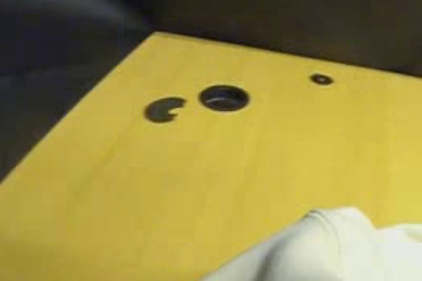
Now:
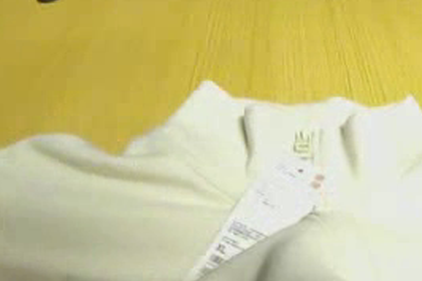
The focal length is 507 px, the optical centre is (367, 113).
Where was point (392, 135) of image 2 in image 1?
out of view
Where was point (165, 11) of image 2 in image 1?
out of view
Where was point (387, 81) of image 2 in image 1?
out of view
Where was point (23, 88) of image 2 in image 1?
[345, 170]
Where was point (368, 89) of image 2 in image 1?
out of view
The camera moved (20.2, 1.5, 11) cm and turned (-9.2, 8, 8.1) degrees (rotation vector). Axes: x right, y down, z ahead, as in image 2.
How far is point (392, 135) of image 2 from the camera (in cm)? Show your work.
Match in image 1: out of view, so can't triangulate
Estimated depth ≈ 34.6 cm
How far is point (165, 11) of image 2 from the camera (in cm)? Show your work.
Match in image 1: out of view, so can't triangulate
Estimated depth ≈ 46.7 cm
